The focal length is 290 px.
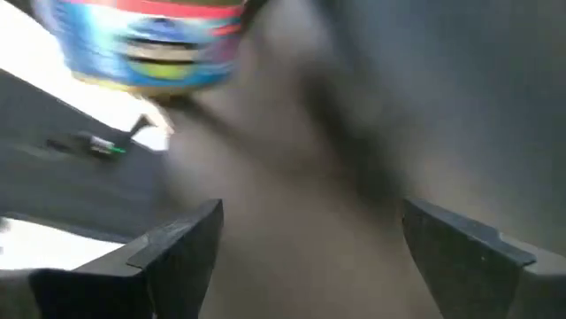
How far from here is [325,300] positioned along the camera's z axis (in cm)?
17.7

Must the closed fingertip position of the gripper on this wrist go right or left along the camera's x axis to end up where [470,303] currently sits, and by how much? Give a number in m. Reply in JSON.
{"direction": "right", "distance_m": 0.036}

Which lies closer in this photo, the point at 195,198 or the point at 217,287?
the point at 217,287

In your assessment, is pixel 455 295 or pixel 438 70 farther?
pixel 438 70

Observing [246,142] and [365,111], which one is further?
[246,142]

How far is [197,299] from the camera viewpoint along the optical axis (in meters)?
0.084

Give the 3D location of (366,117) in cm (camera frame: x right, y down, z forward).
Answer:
(6.0, -3.3, 22.0)

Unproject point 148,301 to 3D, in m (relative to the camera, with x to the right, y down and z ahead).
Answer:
(-0.029, 0.030, 0.060)

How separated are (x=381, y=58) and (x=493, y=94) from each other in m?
0.098

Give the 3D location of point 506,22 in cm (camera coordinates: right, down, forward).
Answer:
(13.3, -8.4, 17.3)

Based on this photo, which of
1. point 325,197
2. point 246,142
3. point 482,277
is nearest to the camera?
point 482,277

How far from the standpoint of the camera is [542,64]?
0.149 metres

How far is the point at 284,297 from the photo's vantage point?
0.657 feet

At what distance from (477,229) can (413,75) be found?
156 mm

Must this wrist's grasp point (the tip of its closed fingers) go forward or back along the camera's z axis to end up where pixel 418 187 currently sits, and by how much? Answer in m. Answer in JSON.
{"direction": "forward", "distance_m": 0.058}

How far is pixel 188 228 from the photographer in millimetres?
79

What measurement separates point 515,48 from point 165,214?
16.31 inches

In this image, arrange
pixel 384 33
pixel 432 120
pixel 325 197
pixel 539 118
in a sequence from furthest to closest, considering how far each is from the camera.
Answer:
pixel 384 33 → pixel 325 197 → pixel 432 120 → pixel 539 118

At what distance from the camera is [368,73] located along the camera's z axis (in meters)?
0.240

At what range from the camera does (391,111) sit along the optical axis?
0.205 metres

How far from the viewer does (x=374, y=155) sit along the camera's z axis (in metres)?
0.199

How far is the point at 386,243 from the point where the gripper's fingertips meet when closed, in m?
0.079

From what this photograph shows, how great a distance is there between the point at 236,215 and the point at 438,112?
198mm

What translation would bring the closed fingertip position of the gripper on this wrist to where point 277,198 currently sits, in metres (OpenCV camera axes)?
(-0.020, 0.014, 0.143)

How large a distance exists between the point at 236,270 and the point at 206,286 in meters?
0.167

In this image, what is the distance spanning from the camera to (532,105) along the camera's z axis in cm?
14.4

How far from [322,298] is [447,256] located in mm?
118
